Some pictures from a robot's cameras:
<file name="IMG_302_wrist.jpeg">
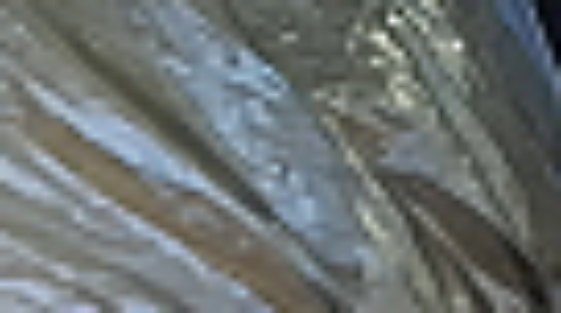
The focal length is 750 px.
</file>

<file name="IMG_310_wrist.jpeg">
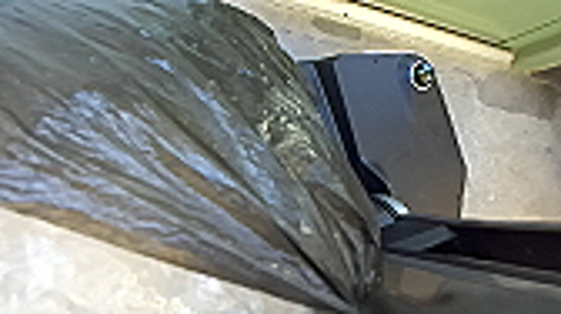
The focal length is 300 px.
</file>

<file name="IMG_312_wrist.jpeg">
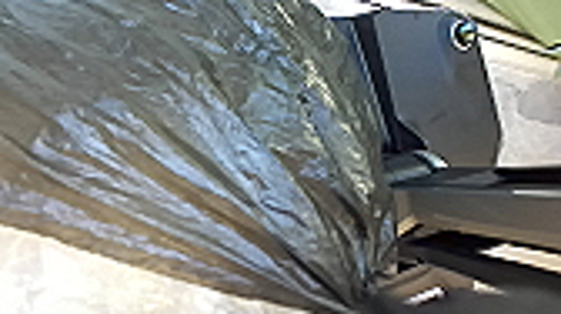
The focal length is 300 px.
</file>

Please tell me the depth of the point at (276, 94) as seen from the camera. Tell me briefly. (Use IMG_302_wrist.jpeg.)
Close to 146 mm.
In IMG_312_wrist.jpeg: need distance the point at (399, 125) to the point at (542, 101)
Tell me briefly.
Close to 1051 mm.
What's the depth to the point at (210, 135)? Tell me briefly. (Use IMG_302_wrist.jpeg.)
Maybe 140 mm.
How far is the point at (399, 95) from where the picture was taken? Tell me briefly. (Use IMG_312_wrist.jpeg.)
It's about 503 mm away.
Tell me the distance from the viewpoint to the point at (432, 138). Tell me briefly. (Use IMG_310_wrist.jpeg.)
563 mm or so.
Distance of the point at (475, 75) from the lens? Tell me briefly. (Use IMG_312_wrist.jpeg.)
I'd say 558 mm.
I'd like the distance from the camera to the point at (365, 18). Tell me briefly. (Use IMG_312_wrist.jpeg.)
Looks like 520 mm.
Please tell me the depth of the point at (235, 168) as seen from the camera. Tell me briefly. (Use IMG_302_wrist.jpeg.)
The point at (235, 168) sits about 137 mm away.
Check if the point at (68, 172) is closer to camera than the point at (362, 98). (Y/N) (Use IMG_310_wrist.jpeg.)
Y
